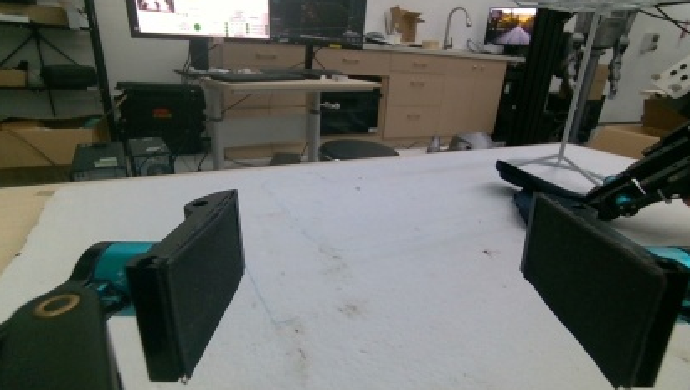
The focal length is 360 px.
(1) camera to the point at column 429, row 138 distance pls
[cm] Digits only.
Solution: 270.7
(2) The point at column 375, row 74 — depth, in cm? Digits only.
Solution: 234.6
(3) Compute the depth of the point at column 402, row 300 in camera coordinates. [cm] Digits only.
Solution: 22.7
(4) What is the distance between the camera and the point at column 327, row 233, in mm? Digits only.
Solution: 313
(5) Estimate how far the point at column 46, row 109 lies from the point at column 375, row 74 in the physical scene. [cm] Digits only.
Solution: 213.0
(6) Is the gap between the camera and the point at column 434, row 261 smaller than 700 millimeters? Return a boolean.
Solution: True
